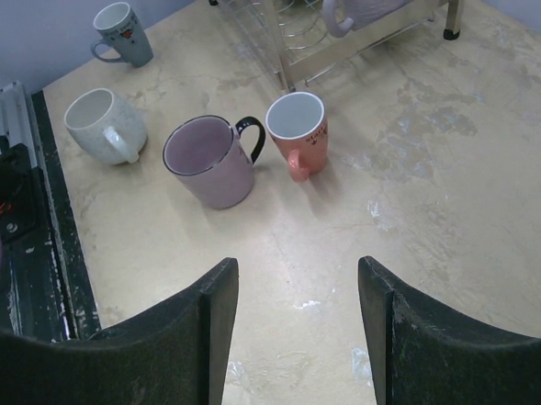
Which side of the cup, right or left in the camera view, faces away from the white mug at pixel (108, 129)?
[A] right
[B] left
Answer: A
Hauling the cup over to the white mug, which side of the cup is the trailing side, right or left?
[A] right
[B] left
Answer: A
Which way should the handle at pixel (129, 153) slide to reach the nearer side edge of the photo, right or left?
[A] left
[B] right
Answer: A
